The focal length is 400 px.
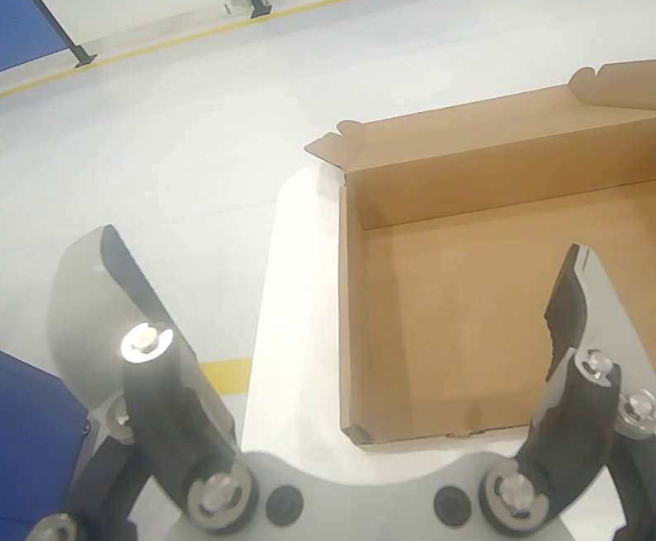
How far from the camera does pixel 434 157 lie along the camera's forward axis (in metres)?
0.355

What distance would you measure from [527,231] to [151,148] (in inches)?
83.73

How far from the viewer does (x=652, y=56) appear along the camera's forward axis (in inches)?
56.58

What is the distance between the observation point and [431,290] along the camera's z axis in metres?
0.352

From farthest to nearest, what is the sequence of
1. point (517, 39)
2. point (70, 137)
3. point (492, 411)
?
point (70, 137) → point (517, 39) → point (492, 411)

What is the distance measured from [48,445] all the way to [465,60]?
210.8 centimetres

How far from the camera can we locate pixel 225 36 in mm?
2710

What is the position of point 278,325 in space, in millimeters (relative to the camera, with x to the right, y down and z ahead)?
(-45, 50, 377)

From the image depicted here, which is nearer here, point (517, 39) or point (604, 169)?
point (604, 169)

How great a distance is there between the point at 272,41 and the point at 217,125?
0.868 meters

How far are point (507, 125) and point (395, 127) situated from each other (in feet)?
0.649

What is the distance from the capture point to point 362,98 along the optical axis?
5.990ft

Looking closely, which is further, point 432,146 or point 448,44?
point 448,44

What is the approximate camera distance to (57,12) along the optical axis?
295.2 centimetres

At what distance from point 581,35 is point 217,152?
183.6cm

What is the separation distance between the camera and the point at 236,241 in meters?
1.523

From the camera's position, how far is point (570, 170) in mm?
345

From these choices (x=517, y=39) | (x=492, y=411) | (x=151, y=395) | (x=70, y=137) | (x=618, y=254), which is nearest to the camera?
(x=151, y=395)

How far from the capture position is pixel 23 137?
2.632 m

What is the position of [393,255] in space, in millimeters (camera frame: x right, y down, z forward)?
(64, -14, 384)

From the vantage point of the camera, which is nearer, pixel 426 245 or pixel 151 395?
pixel 151 395

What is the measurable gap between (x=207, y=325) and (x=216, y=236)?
1.265 feet

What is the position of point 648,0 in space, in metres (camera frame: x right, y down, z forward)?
(1.617, -1.363, 1.654)
